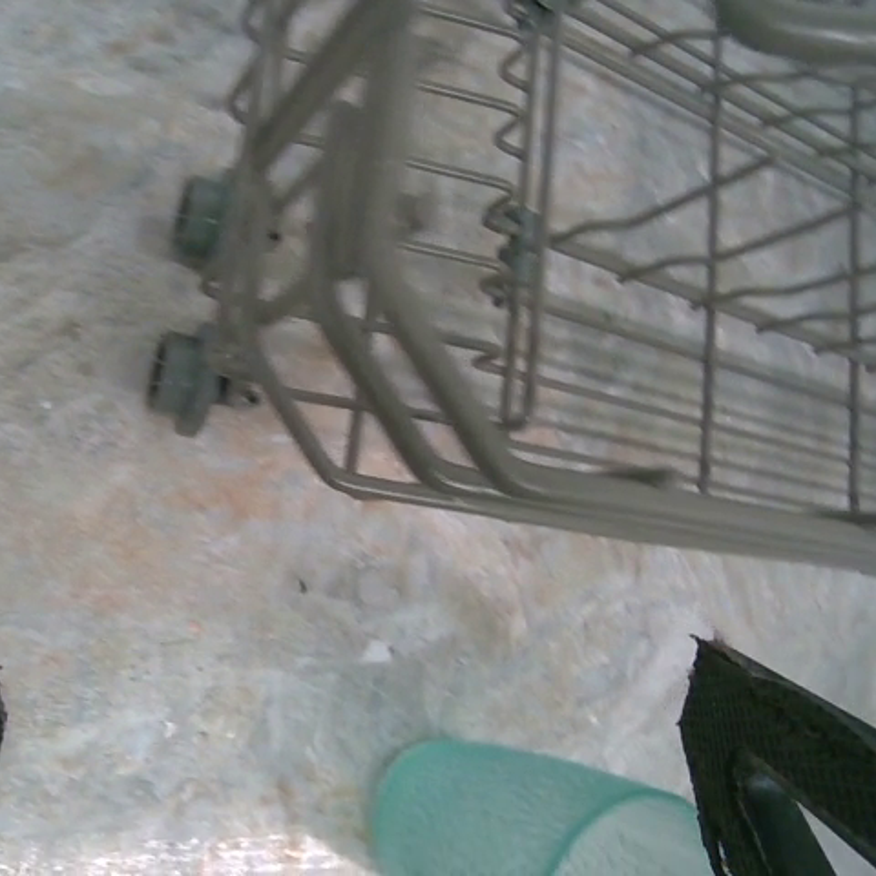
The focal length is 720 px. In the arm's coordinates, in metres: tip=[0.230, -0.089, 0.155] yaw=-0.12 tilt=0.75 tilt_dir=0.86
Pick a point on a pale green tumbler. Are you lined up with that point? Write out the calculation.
Pale green tumbler: at (464, 807)
Where the gripper would land if lowered vertically: (127, 596)
Error right in the image: about 0.088 m
Error up in the image: about -0.061 m
Image right, in the arm's axes = (cos(yaw), sin(yaw)) = (cos(-0.12), sin(-0.12)) = (0.993, -0.120)
Image up, in the arm's axes = (-sin(yaw), cos(yaw)) = (0.120, 0.993)
Move = error right * image right + error up * image up = 0.088 * (0.993, -0.120) + (-0.061) * (0.120, 0.993) = (0.080, -0.071) m
New position = tip + move = (0.230, -0.089) + (0.080, -0.071) = (0.310, -0.160) m
Length of the move = sqrt(0.080^2 + (-0.071)^2) = 0.107 m
Lined up (within 0.02 m)? 0.107 >= 0.02, so no
